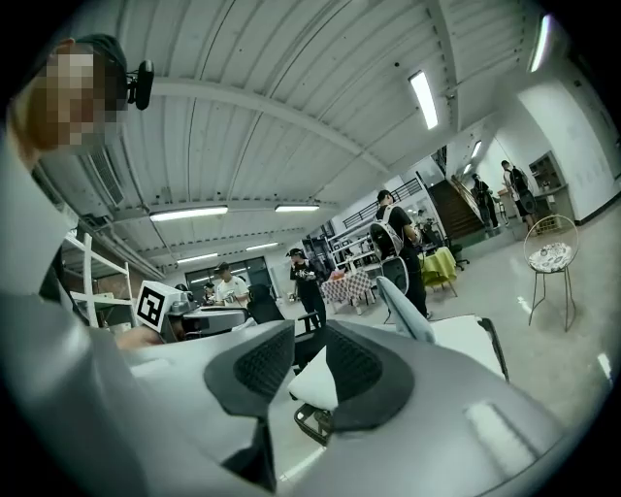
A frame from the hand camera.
### Guess how far pixel [280, 202] is from the lens. [m] Number only.
3.36

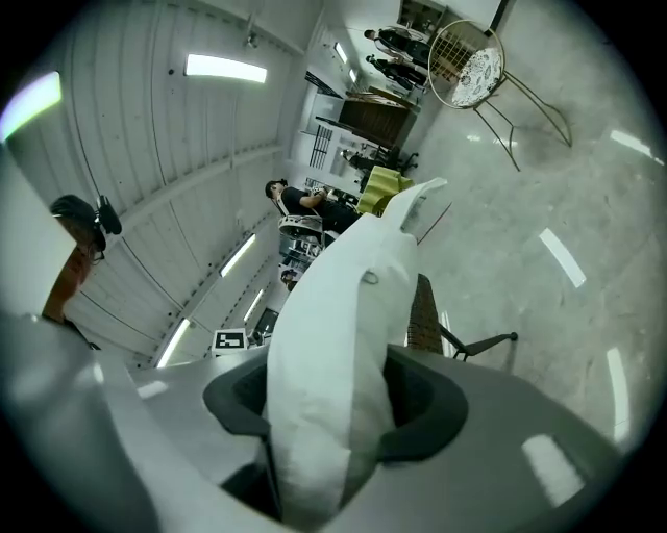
### Guess how far pixel [202, 328] is from the lens. [m] Number only.
2.92

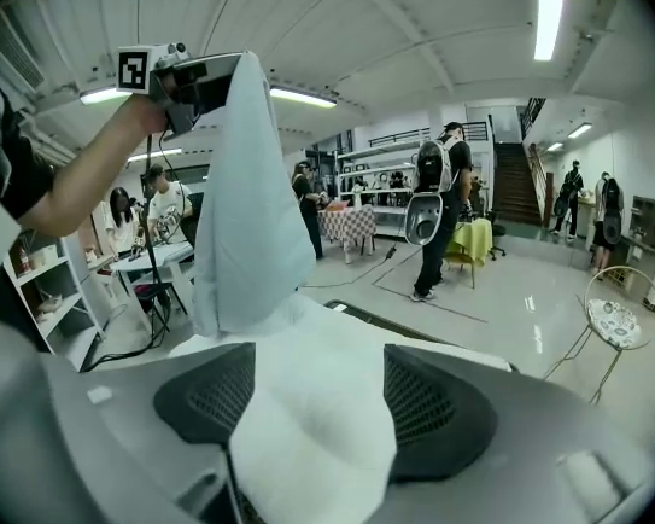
### Guess how far pixel [345, 94] is from the lens. [m] Number only.
2.65

